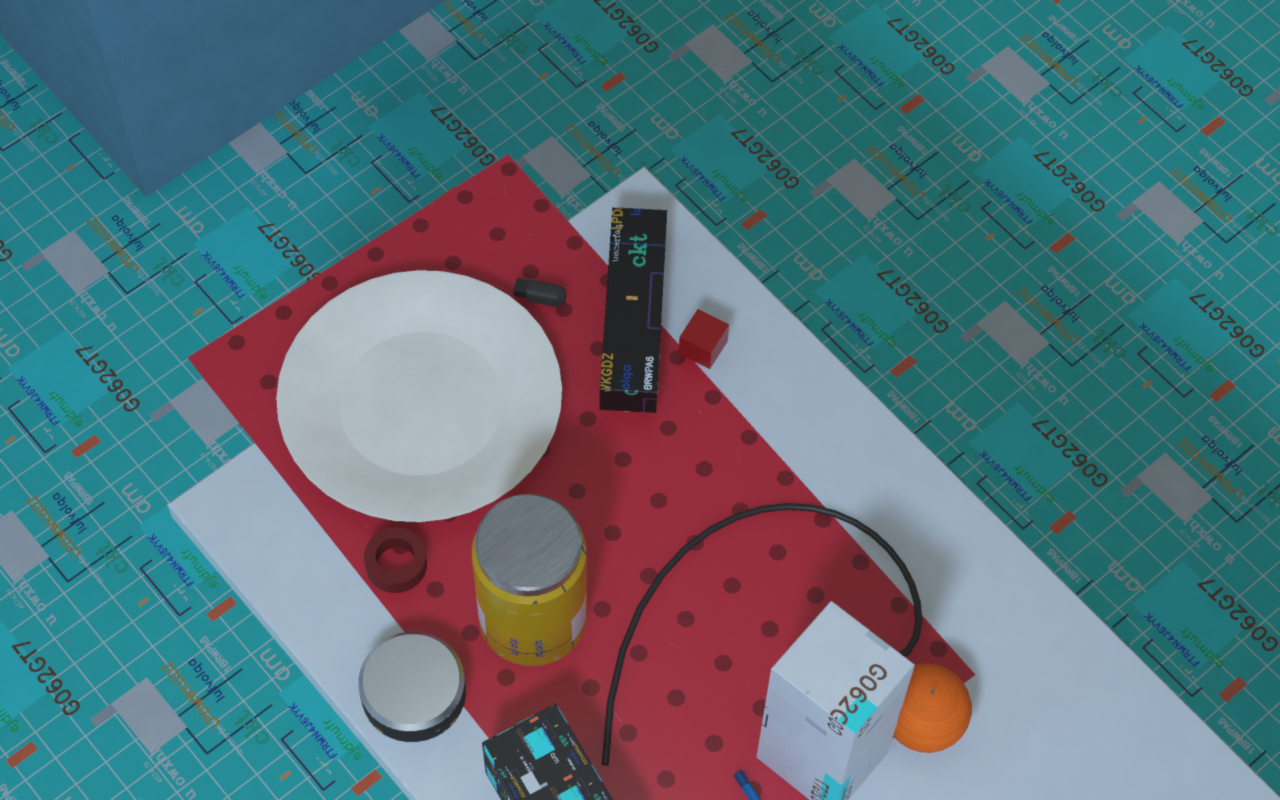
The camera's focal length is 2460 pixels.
camera to the block near <703, 339> distance pls
A: 0.51 meters B: 2.12 meters C: 1.04 meters
B
what is distance of the plug near <540, 292> to the camera
A: 2.15 meters B: 8.97 meters C: 1.06 meters D: 4.40 meters
A
between the spot at <389, 706> and the spot at <677, 33> which is further from camera
A: the spot at <677, 33> B: the spot at <389, 706>
A
What's the distance from my viewpoint to the jar near <530, 579>?
A: 1.06 meters B: 1.88 meters
B
